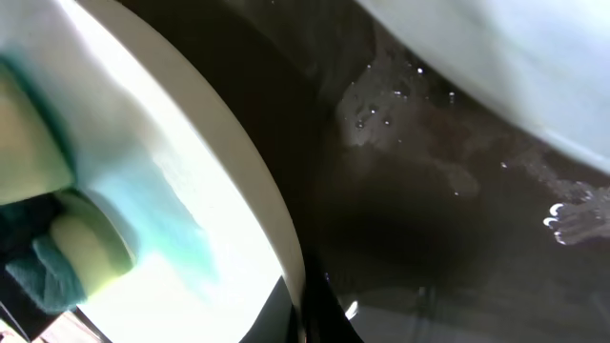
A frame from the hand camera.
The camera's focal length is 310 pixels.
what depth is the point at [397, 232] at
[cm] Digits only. 7.5
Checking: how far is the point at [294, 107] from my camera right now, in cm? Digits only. 7.4
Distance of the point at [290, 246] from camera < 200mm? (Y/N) Y
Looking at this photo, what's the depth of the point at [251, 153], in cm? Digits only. 8.6
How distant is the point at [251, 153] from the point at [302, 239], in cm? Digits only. 3.0
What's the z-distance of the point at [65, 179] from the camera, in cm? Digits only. 14.4
